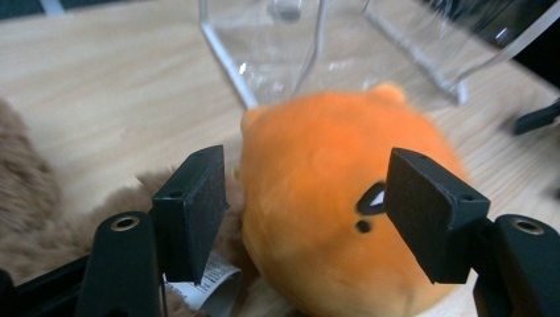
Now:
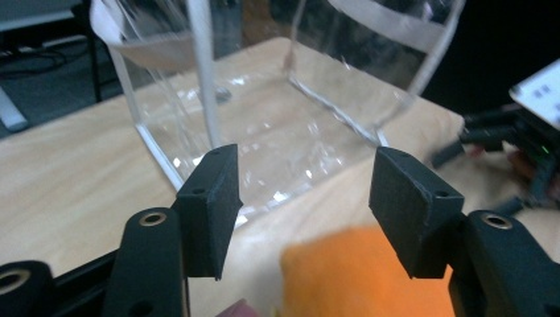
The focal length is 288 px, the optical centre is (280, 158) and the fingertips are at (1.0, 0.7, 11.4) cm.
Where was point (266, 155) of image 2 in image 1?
[333, 80]
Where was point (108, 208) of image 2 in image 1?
[170, 99]
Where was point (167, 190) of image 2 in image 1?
[229, 95]
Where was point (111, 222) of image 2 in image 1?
[171, 113]
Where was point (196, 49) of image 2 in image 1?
out of view
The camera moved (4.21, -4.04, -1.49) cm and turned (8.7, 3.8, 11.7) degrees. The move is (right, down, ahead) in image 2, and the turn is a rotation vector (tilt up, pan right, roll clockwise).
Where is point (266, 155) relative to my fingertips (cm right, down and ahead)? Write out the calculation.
Match in image 1: (333, 80)
Lens distortion: small
With the camera's turn undone = (333, 80) rotated by (-8.7, -3.8, -11.7) degrees = (300, 119)
Disparity in y = 119 − 155 = -36 px
Pixels from centre = 119 − 158 = -39 px
Depth = (focal length × move down − pixels from centre × move ahead) ÷ disparity = (288 × (-4.04) − (-39) × (-1.49)) ÷ (-36) = (-1163.52 − 58.11) ÷ (-36) = -1221.63 ÷ (-36) = 33.9 cm
Right of the camera = (x − centre x) × depth ÷ focal length = (266 − 280) × 33.9 ÷ 288 = -1.6 cm
Down from the camera = (y − centre y) × depth ÷ focal length = (155 − 158) × 33.9 ÷ 288 = -0.4 cm
From the fingertips = (right, down, depth) − fingertips = (-1.6, -0.4, 33.9) − (1.0, 0.7, 11.4) = (-2.6, -1.1, 22.5) cm
Would the fingertips close on that exact spot? no
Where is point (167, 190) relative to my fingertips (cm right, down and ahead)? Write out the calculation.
Match in image 1: (229, 95)
Lens distortion: small
With the camera's turn undone = (229, 95) rotated by (-8.7, -3.8, -11.7) degrees = (203, 152)
Disparity in y = 152 − 190 = -38 px
Pixels from centre = 152 − 158 = -6 px
Depth = (focal length × move down − pixels from centre × move ahead) ÷ disparity = (288 × (-4.04) − (-6) × (-1.49)) ÷ (-38) = (-1163.52 − 8.94) ÷ (-38) = -1172.46 ÷ (-38) = 30.9 cm
Right of the camera = (x − centre x) × depth ÷ focal length = (167 − 280) × 30.9 ÷ 288 = -12.1 cm
Down from the camera = (y − centre y) × depth ÷ focal length = (190 − 158) × 30.9 ÷ 288 = 3.4 cm
From the fingertips = (right, down, depth) − fingertips = (-12.1, 3.4, 30.9) − (1.0, 0.7, 11.4) = (-13.1, 2.7, 19.5) cm
Would the fingertips close on that exact spot? no
